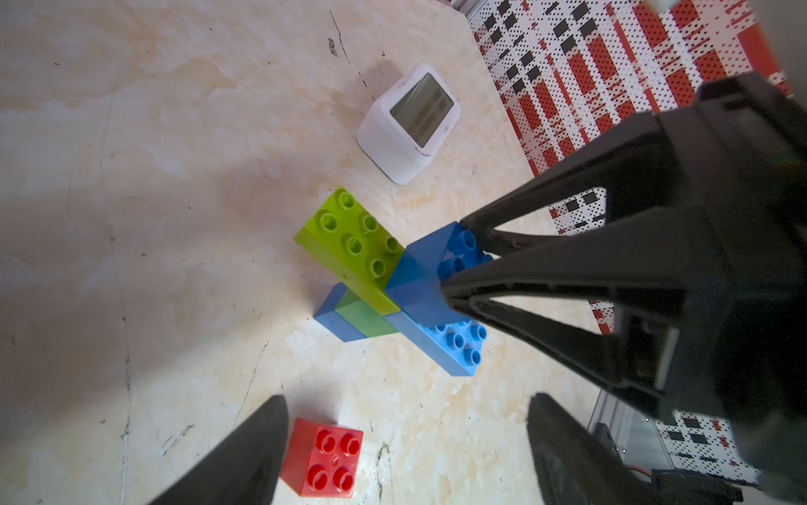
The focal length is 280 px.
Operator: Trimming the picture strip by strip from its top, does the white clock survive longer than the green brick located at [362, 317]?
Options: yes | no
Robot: no
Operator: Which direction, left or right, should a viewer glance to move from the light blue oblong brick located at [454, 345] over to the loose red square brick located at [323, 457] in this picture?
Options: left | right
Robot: left
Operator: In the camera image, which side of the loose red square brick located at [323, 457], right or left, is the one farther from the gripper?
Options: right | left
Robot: left
